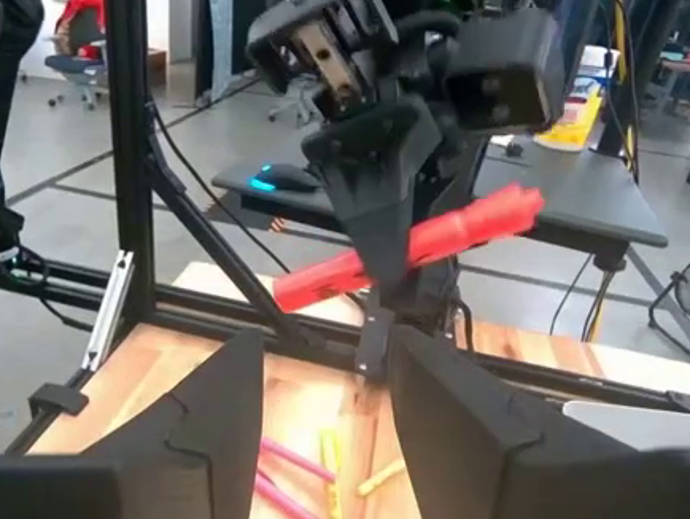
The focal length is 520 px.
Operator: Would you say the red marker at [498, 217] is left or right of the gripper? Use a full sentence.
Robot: From the hand's current position, the red marker at [498, 217] is to the right.
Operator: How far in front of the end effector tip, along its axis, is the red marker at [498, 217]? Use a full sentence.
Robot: Along the gripper's pointing direction, the red marker at [498, 217] lies ahead of the fingertips by 10.2 cm.
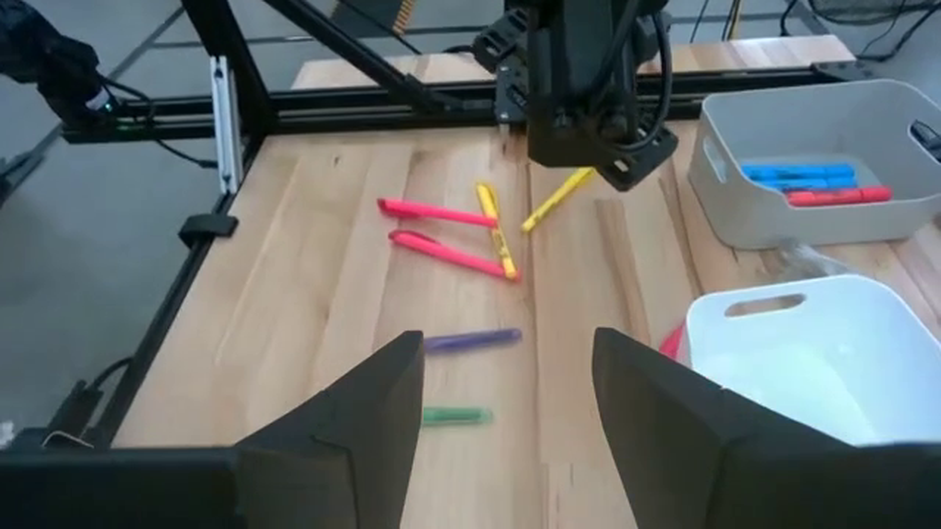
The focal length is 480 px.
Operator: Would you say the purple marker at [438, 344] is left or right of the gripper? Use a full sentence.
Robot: From the hand's current position, the purple marker at [438, 344] is to the left.
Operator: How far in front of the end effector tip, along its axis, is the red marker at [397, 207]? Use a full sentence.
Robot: Along the gripper's pointing direction, the red marker at [397, 207] lies ahead of the fingertips by 38.9 cm.
